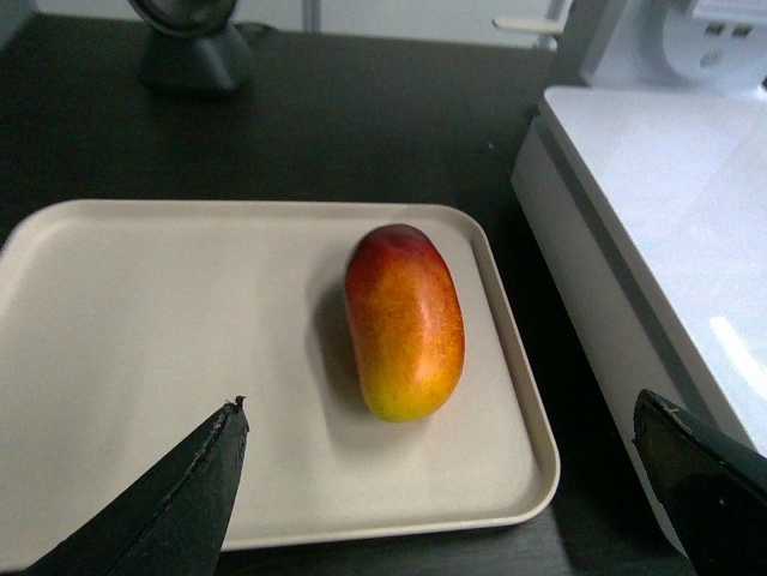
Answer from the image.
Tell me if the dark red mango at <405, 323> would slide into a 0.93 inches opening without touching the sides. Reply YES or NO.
NO
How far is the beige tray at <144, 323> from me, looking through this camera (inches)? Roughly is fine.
11 inches
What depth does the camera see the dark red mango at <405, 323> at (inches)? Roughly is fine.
9 inches
